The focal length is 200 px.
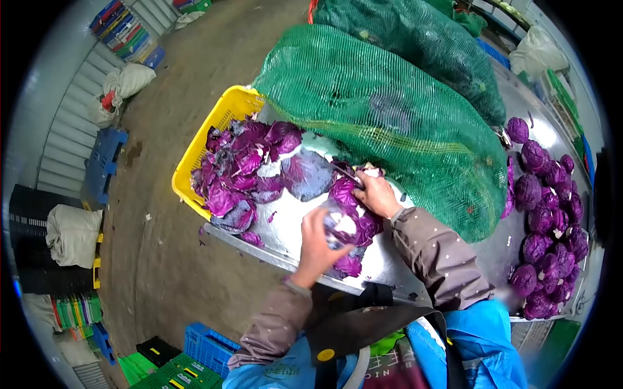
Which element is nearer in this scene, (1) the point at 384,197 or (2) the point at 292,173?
(1) the point at 384,197

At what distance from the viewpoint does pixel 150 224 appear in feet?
4.78

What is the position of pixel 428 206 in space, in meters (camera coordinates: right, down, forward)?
(0.270, 0.016, 0.379)

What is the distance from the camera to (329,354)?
0.20m

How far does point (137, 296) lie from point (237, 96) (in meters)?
2.26

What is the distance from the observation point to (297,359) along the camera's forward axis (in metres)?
0.21

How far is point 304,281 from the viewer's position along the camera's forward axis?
346 mm

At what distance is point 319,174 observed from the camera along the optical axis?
47.4 centimetres

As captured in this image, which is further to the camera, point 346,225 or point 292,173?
point 292,173

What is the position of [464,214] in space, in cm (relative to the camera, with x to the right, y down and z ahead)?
(35.2, 3.4, 33.7)

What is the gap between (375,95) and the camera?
36.6 cm

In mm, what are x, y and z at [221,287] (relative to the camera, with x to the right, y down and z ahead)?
(-630, 662, 1287)

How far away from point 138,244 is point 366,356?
2.23 meters

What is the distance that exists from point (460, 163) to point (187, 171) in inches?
41.81

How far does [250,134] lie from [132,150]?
223.9 centimetres

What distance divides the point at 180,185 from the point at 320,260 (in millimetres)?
803

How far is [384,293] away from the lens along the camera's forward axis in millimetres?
352

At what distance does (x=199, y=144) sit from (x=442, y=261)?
3.311 ft

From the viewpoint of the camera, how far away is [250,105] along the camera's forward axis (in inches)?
37.90

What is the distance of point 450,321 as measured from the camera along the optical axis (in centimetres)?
17.3
